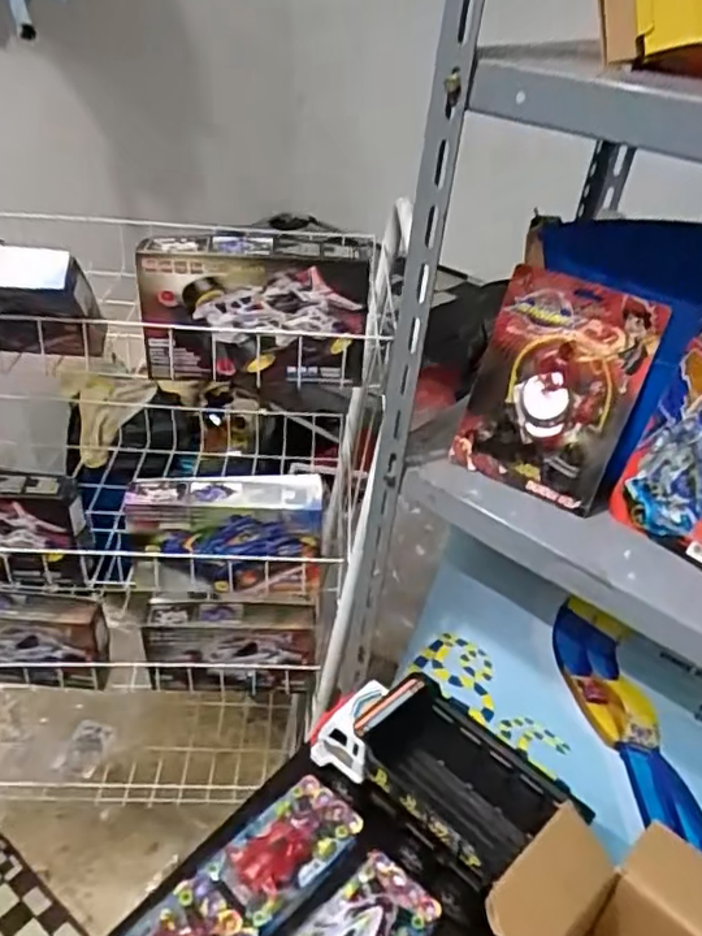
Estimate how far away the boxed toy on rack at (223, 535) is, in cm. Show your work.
Endpoints: (125, 528), (321, 528)
True size ≈ 24.4 cm
Size in pixels = 321 − 125 = 196 px
Focal length ≈ 740 px
Distance = focal length × true size / size in pixels = 740 × 24.4 / 196 = 92.1 cm
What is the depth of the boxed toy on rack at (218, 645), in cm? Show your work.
Endpoints: (142, 642), (315, 648)
True size ≈ 24.5 cm
Size in pixels = √((315 − 142)² + (648 − 642)²) = 173 px
Distance = focal length × true size / size in pixels = 740 × 24.5 / 173 = 104.8 cm
